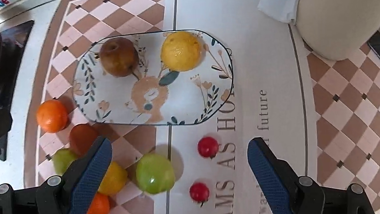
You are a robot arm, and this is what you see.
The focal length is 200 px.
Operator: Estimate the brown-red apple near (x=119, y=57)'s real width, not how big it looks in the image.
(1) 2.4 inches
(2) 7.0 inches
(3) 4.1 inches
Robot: 1
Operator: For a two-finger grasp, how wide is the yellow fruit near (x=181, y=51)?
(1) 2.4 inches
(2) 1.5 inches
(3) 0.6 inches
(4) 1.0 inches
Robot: 1
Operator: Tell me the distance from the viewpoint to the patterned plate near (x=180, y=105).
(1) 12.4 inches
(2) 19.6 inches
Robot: 1
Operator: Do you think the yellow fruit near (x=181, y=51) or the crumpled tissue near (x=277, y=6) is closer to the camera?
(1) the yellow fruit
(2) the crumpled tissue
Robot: 1
